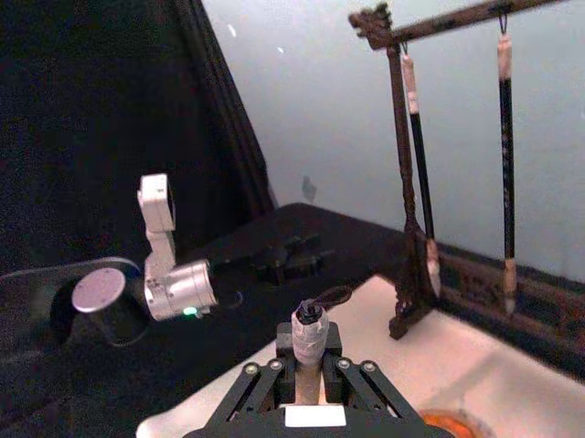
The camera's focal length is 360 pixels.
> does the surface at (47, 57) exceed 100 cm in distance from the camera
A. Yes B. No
B
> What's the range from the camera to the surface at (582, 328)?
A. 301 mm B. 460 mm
A
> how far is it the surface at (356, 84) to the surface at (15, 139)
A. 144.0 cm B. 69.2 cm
B
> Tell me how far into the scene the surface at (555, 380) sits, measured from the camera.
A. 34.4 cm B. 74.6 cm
A
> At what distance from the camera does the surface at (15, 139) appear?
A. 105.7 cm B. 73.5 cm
B
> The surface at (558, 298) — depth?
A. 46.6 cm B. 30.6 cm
B
